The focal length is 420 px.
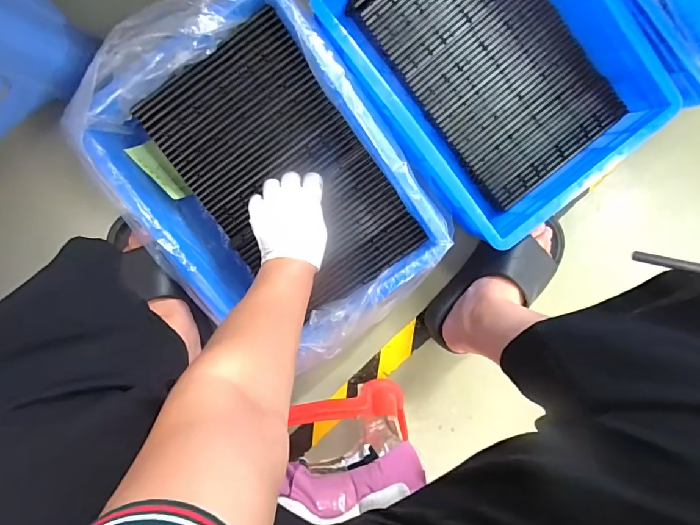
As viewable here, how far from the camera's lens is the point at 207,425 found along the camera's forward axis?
0.247 m

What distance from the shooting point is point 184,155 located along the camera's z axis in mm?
536

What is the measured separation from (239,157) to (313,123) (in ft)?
0.358

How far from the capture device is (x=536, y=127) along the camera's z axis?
0.613m

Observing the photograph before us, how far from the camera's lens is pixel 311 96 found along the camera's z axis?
0.541m

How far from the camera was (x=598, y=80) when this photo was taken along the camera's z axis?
61.6 cm

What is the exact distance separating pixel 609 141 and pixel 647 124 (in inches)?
1.78

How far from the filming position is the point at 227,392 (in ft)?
0.897

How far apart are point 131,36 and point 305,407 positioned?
533 mm

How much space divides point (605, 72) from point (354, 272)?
1.540 ft

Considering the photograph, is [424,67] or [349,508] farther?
[424,67]

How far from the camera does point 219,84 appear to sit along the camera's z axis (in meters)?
0.527

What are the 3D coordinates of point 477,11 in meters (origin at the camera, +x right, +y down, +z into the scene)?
(0.176, -0.348, 0.571)

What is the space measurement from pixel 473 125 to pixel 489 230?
0.165 m

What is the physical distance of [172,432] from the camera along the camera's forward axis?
9.60 inches

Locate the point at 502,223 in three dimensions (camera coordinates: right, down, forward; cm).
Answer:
(21.2, -5.5, 58.5)

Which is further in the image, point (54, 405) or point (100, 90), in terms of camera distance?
point (100, 90)

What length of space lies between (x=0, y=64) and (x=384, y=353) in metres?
0.618

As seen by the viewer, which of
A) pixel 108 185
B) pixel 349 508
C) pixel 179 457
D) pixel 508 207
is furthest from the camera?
pixel 508 207

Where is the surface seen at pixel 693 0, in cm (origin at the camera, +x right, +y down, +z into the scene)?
(41.1, -31.5, 50.3)

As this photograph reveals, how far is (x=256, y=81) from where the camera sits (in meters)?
0.532

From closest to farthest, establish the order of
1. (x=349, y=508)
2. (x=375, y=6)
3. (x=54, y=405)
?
(x=54, y=405) → (x=349, y=508) → (x=375, y=6)

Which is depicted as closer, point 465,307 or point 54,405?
point 54,405
